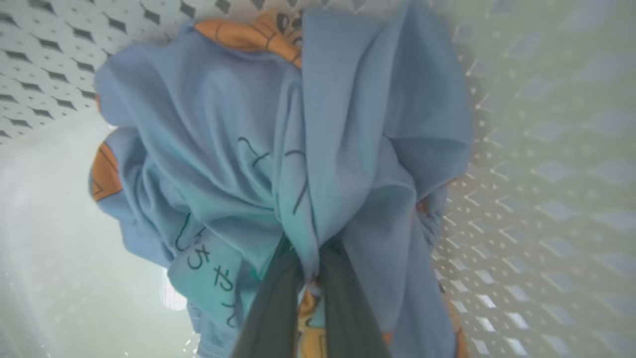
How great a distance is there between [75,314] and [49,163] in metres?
0.09

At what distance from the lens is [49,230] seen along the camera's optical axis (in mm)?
133

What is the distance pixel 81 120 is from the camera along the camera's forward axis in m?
0.12

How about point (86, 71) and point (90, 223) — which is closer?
point (86, 71)

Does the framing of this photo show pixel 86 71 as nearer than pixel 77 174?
Yes

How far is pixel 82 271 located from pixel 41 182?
5.6 cm

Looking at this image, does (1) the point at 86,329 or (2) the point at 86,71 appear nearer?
(2) the point at 86,71

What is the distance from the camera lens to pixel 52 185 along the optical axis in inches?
5.07

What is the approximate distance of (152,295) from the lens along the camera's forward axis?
0.15 m

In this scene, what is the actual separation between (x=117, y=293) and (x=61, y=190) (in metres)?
0.07

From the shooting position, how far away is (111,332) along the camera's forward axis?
0.468ft

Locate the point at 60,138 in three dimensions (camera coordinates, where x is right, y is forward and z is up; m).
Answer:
(-0.132, 0.121, 0.018)

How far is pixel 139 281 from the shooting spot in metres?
0.14

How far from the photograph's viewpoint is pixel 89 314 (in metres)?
0.14

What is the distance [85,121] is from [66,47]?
0.05 metres

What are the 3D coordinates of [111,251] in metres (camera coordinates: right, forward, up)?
(-0.121, 0.140, -0.046)

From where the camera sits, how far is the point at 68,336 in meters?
0.14

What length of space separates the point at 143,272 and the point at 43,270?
57 millimetres

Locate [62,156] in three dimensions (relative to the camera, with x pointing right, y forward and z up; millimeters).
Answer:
(-135, 125, 9)

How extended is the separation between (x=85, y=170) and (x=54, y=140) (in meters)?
0.02

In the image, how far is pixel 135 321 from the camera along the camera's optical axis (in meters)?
0.14
